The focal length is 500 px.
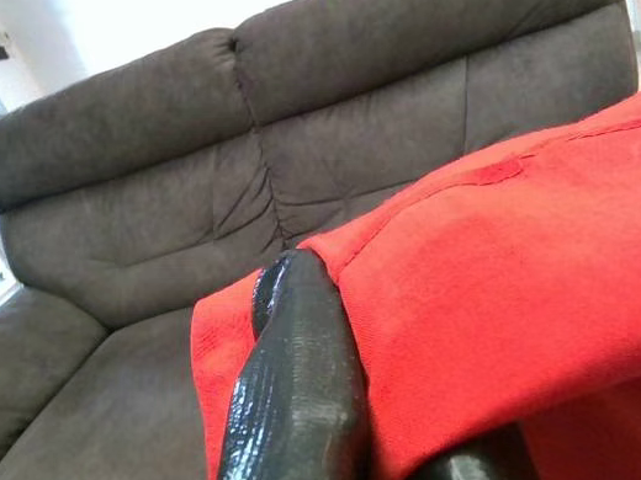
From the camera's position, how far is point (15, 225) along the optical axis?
110.3 centimetres

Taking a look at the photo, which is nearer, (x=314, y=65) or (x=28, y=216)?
(x=314, y=65)

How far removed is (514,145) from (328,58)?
2.882 ft

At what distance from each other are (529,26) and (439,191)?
0.946 m

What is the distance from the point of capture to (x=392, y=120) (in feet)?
3.026

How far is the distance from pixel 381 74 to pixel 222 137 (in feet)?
1.109

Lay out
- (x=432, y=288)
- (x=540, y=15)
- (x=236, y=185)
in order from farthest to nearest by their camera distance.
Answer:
(x=236, y=185) → (x=540, y=15) → (x=432, y=288)

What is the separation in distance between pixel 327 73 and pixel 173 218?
426mm

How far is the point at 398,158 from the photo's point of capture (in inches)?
36.53

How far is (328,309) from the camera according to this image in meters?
0.068

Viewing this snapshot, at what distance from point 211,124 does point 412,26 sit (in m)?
0.423

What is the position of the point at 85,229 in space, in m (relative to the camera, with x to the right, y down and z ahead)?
(-0.501, -0.022, 1.056)

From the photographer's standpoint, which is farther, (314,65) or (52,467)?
(314,65)

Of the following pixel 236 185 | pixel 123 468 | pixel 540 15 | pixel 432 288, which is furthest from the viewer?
pixel 236 185

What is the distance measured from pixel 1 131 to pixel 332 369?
4.005 feet

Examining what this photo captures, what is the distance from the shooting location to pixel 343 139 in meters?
0.946

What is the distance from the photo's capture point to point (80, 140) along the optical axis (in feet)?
3.307

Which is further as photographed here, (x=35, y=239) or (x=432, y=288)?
(x=35, y=239)

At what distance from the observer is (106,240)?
1.050 metres

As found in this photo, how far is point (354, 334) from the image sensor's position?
0.065 meters

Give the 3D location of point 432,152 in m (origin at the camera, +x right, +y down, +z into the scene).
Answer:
(0.204, -0.162, 0.917)

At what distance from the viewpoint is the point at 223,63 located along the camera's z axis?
961 millimetres

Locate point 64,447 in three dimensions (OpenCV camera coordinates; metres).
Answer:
(-0.386, 0.314, 0.746)
